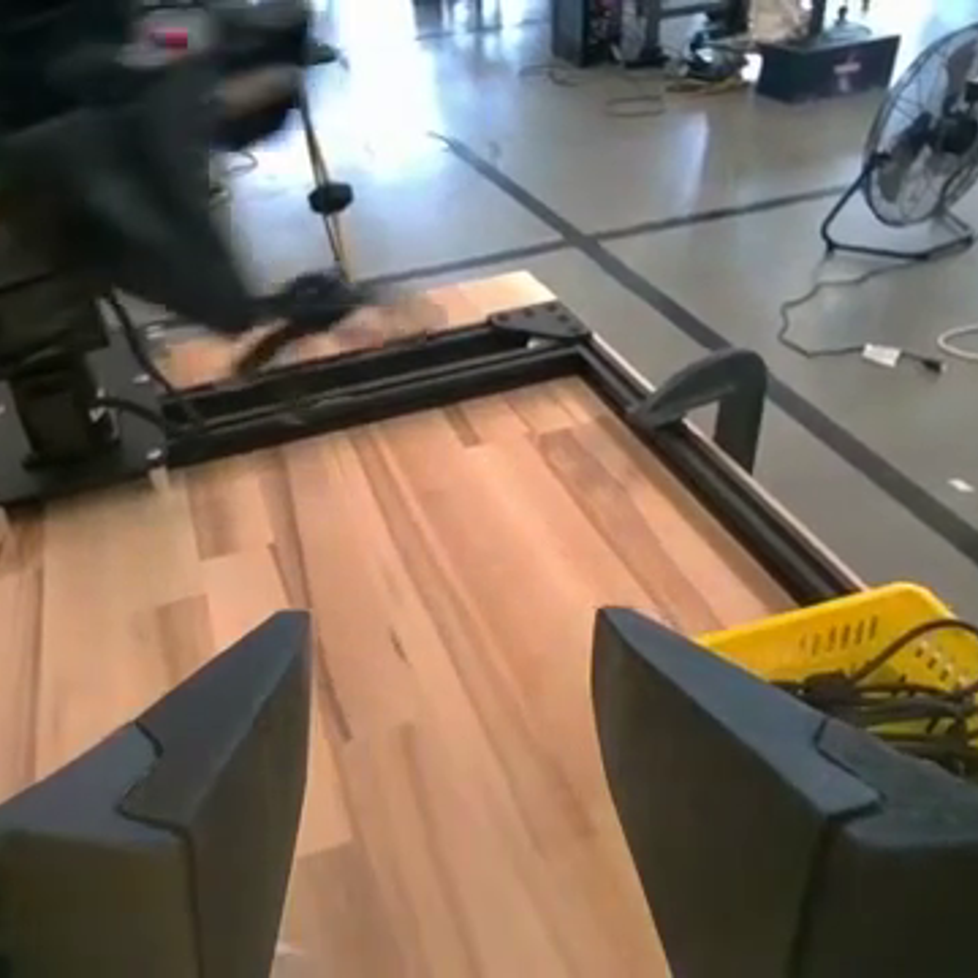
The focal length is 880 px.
**Relative to the TCP, is the yellow bin at (813,639) off to the right?**
yes

**How far must the jaws travel forward to reach the level of the yellow bin at (813,639)?**
Approximately 9.2 inches.

